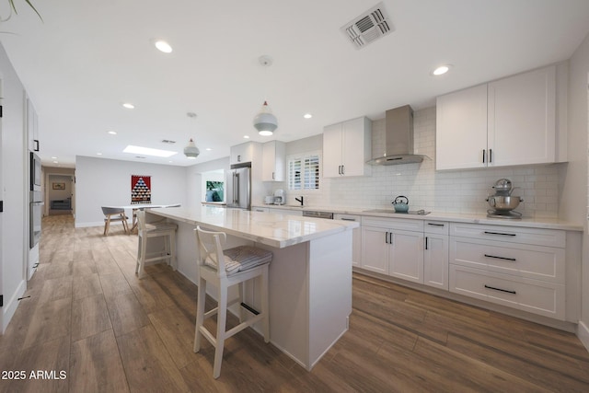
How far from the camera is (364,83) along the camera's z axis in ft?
7.71

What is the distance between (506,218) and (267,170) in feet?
13.1

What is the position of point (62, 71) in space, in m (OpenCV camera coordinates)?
(-2.40, -1.29, 2.14)

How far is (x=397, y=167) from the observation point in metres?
3.22

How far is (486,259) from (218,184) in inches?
344

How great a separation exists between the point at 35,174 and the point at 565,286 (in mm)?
5770

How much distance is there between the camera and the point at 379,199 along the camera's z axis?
134 inches

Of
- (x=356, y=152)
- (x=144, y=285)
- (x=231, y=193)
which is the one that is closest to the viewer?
(x=144, y=285)

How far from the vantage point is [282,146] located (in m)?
4.89

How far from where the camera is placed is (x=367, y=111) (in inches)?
123

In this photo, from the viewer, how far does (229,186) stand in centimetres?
533

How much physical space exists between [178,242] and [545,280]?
4.07 meters

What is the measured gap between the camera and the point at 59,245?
14.4 ft

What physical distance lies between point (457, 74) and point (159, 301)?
3.89m

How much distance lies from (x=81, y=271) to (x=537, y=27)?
558cm

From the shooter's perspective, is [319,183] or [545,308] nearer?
[545,308]

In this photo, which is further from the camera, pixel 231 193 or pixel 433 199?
pixel 231 193

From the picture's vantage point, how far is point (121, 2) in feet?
4.54

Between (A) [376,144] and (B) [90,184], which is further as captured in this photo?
(B) [90,184]

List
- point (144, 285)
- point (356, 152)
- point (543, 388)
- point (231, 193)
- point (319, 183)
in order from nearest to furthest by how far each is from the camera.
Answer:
point (543, 388) < point (144, 285) < point (356, 152) < point (319, 183) < point (231, 193)

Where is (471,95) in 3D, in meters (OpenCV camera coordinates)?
(2.01, -1.15, 2.34)

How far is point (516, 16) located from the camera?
1.47 meters

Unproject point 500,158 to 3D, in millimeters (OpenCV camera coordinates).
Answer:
(2176, -399, 2189)
